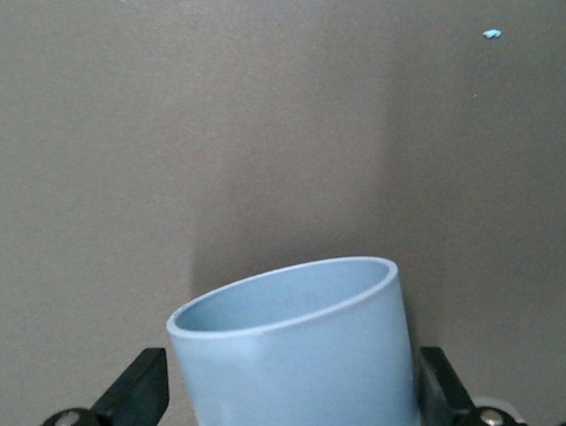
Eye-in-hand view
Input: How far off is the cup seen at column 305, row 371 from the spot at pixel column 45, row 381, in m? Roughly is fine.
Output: 0.13 meters.
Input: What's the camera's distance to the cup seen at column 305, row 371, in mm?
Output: 118 millimeters.
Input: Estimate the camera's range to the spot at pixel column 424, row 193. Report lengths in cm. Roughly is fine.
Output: 18 centimeters.
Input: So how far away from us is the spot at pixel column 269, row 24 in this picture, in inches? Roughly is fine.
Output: 7 inches.
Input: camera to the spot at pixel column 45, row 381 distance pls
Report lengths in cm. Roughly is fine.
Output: 19 centimeters.
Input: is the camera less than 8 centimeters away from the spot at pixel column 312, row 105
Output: No.
